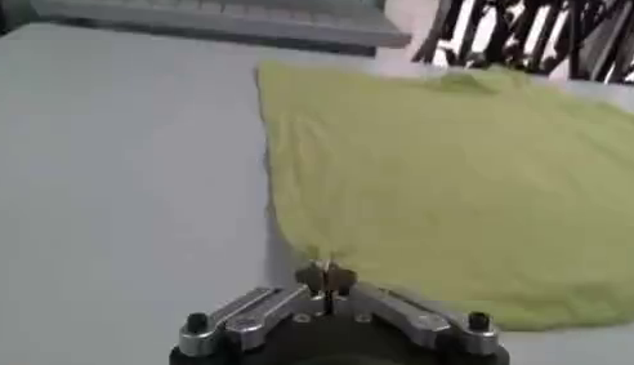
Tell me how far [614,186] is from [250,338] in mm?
416

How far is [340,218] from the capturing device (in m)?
0.303

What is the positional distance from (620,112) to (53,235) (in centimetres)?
68.3

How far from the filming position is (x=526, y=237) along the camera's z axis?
1.046 ft

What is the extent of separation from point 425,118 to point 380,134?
0.085 meters

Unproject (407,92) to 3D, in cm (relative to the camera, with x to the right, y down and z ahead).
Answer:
(11.5, -11.5, 54.5)

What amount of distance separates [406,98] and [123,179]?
351 millimetres

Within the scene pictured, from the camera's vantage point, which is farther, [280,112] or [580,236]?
[280,112]

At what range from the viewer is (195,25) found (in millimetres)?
999

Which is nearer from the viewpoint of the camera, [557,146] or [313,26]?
[557,146]

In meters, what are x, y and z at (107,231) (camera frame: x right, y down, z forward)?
(-0.129, 0.030, 0.256)

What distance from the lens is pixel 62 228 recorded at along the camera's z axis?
252mm

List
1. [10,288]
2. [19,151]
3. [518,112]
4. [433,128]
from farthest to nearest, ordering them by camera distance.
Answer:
1. [518,112]
2. [433,128]
3. [19,151]
4. [10,288]

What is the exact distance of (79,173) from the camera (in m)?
0.300

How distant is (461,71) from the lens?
67.7 centimetres

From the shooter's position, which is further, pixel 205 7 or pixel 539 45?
pixel 539 45

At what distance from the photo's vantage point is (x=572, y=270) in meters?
0.292

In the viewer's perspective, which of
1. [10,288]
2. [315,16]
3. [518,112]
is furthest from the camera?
[315,16]

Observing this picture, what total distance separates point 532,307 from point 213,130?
28.3cm

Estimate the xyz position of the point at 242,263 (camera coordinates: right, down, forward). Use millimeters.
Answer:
(-44, 48, 253)

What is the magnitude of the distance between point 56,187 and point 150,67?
0.829ft

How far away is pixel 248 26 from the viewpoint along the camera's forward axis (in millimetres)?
1023

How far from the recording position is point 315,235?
0.282 meters
